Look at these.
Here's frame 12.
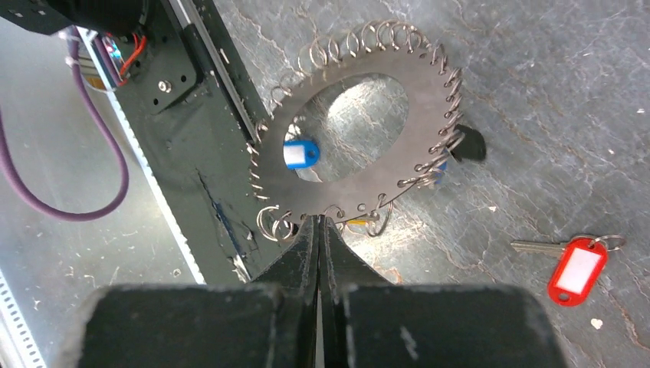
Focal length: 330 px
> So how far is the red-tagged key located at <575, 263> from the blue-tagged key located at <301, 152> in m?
About 0.200 m, straight-line.
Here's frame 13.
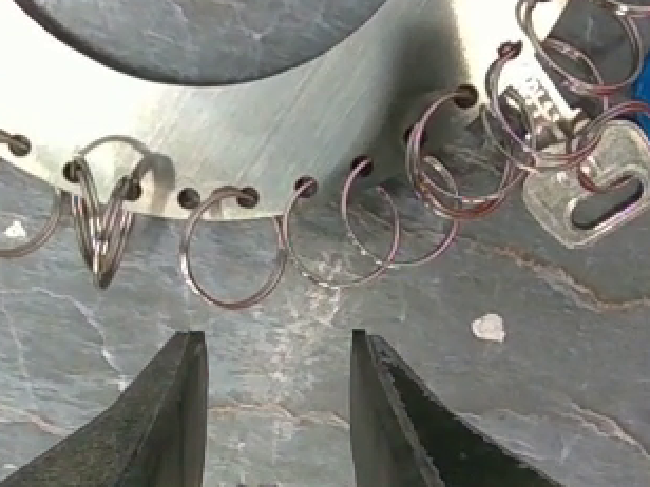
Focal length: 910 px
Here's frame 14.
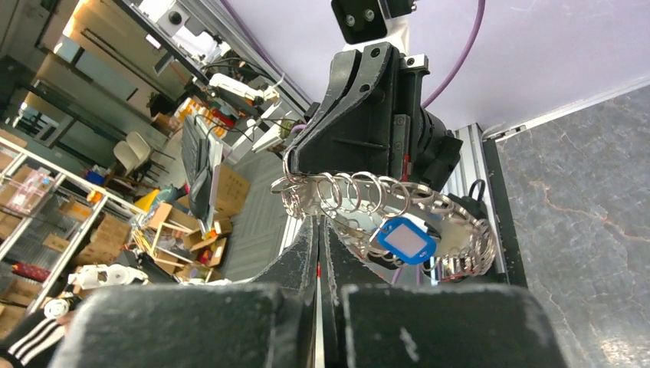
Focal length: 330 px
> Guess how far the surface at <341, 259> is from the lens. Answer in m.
Its depth is about 0.095 m.
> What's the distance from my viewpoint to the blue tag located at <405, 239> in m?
Estimated at 0.176 m.
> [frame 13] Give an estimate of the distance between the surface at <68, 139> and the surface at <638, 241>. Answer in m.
I'd say 0.112 m.
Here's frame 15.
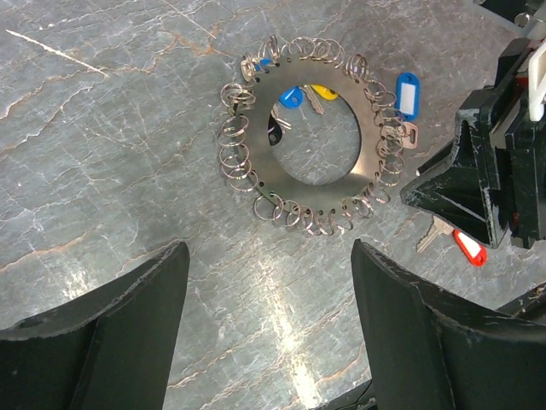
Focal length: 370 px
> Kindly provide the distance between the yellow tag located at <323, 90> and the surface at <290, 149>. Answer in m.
approx 0.062 m
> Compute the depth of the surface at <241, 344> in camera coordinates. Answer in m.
0.275 m.
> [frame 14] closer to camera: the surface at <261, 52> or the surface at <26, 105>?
the surface at <261, 52>
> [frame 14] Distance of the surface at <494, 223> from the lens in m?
I'd estimate 0.603 m.
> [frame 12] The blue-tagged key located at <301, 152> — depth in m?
Maybe 0.257 m.
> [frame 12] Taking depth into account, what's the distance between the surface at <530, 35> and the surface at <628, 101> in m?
About 0.067 m.
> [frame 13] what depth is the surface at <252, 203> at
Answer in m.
It's about 0.177 m away.
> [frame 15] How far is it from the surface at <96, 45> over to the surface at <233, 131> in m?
I get 0.116 m.
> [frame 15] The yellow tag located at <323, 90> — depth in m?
Around 0.319 m.
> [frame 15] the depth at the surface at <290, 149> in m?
The surface at <290, 149> sits about 0.306 m away.
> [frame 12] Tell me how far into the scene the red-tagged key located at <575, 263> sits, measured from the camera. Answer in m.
I'd estimate 0.211 m.
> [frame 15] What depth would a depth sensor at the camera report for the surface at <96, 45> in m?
Its depth is about 0.268 m.
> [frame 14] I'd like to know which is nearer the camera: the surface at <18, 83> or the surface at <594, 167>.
It's the surface at <594, 167>.
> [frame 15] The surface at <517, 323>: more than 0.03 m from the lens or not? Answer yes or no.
Yes
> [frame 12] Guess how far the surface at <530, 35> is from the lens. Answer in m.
It's about 0.203 m away.
